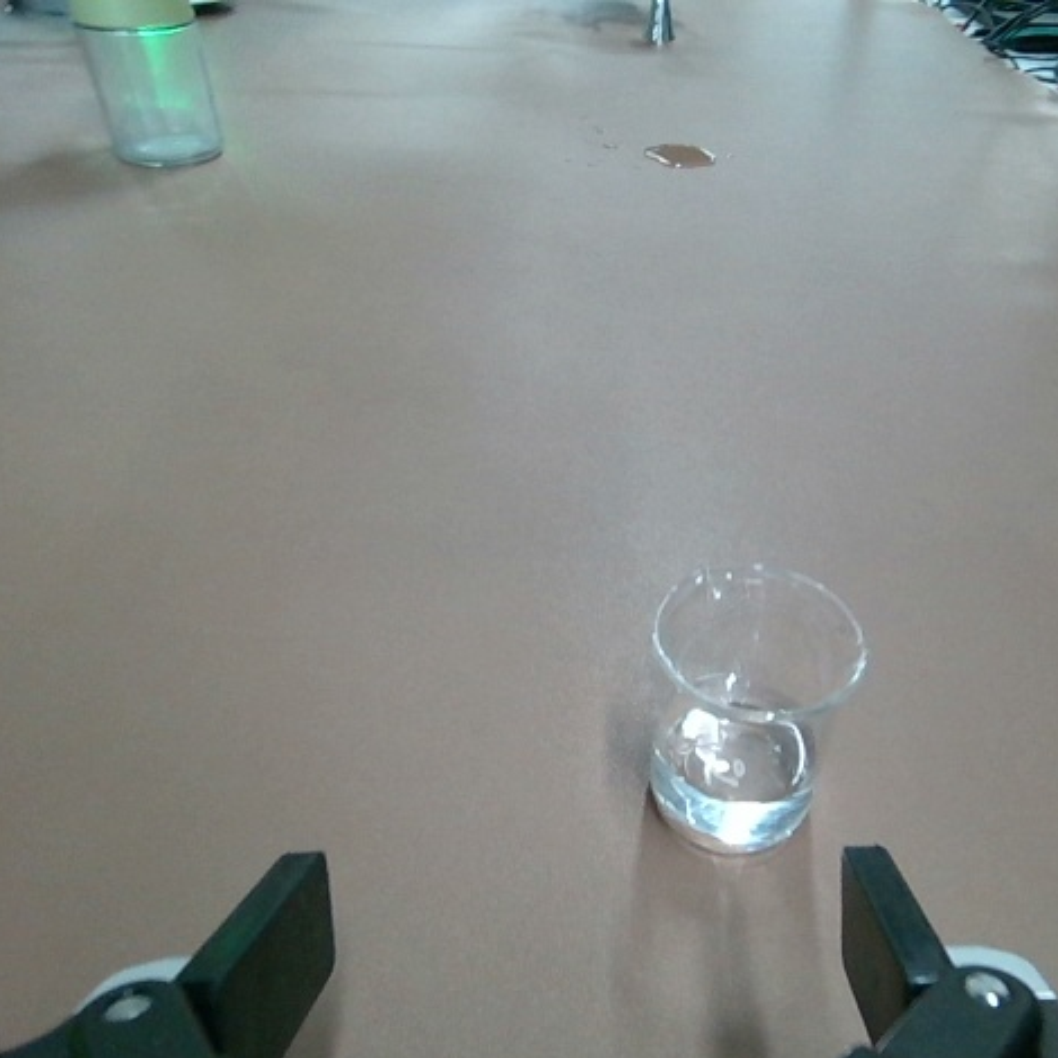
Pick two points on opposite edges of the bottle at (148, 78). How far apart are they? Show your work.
Physical size: about 6.8 cm
Edge pixels: (98, 89), (204, 67)
Size in pixels = sqrt((204 - 98)^2 + (89 - 67)^2) = 108 px
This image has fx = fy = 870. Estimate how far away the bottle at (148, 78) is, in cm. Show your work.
Depth = focal length * physical size / size in pixels = 870 * 6.8 / 108 = 54.8 cm
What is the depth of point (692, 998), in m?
0.198
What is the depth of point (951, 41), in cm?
114.6
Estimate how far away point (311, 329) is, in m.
0.432
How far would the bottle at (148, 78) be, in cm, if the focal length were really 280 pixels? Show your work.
Depth = focal length * physical size / size in pixels = 280 * 6.8 / 108 = 17.6 cm
